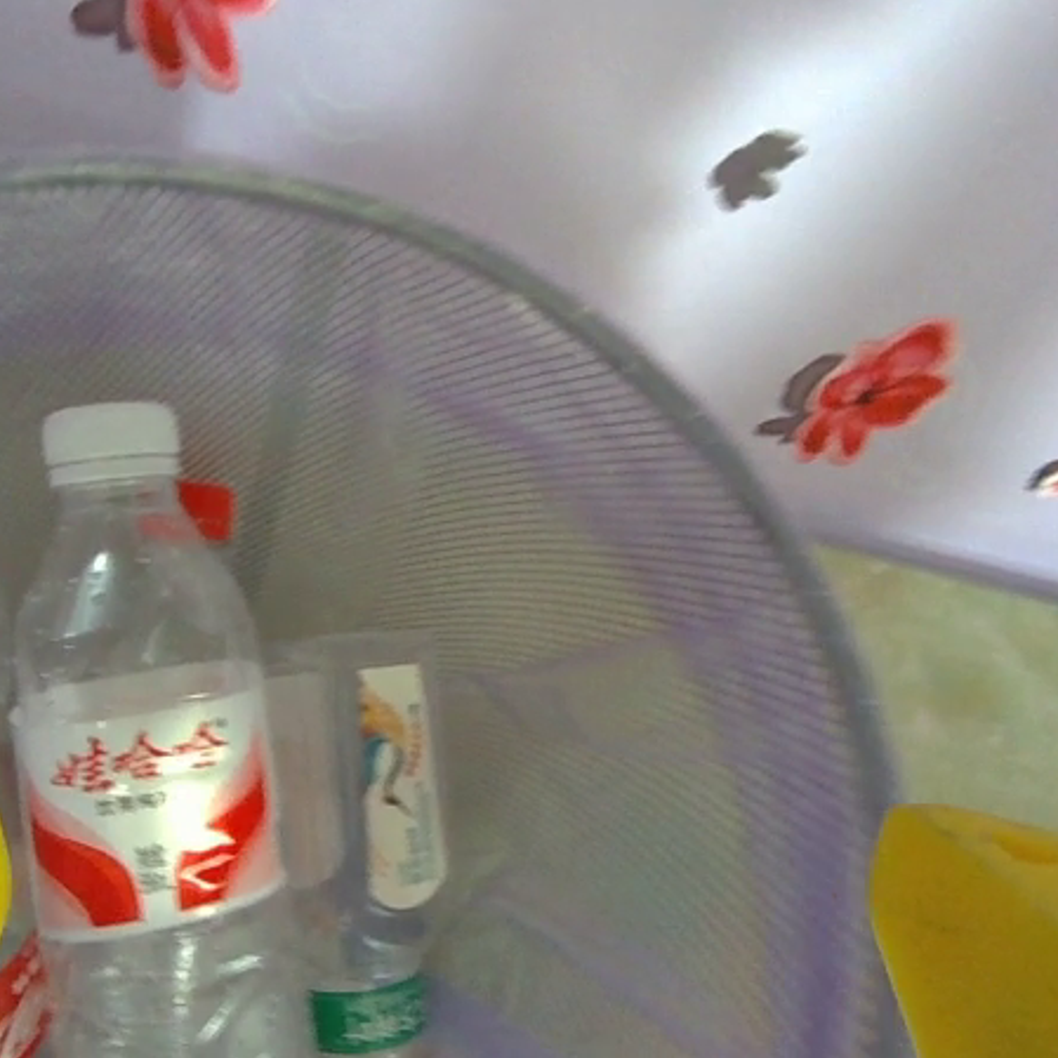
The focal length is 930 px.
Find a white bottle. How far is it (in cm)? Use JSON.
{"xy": [140, 743], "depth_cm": 20.7}
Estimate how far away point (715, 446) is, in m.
0.224
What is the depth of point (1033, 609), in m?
0.637
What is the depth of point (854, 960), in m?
0.163
